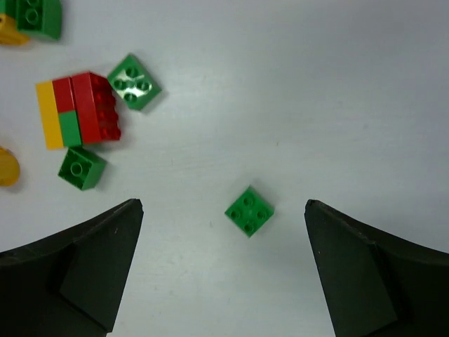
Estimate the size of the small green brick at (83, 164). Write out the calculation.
Physical size: about 3.5 cm
Endpoints: (74, 185), (89, 152)
Size in the image = sqrt((89 - 74)^2 + (185 - 152)^2) = 36 px
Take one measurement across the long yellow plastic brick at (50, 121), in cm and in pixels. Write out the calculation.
Physical size: about 6.2 cm
Endpoints: (43, 82), (55, 148)
Size in the image = sqrt((55 - 43)^2 + (148 - 82)^2) = 67 px
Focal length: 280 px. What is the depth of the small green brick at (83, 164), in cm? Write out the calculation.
Depth = focal length * physical size / size in the image = 280 * 3.5 / 36 = 27.2 cm
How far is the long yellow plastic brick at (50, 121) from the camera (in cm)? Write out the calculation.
Depth = focal length * physical size / size in the image = 280 * 6.2 / 67 = 25.9 cm
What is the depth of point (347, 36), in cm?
22.9
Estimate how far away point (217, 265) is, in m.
0.27
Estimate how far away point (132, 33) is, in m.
0.27
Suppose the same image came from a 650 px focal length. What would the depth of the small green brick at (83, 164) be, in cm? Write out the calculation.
Depth = focal length * physical size / size in the image = 650 * 3.5 / 36 = 63.2 cm
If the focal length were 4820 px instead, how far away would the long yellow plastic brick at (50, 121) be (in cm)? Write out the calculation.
Depth = focal length * physical size / size in the image = 4820 * 6.2 / 67 = 446.0 cm
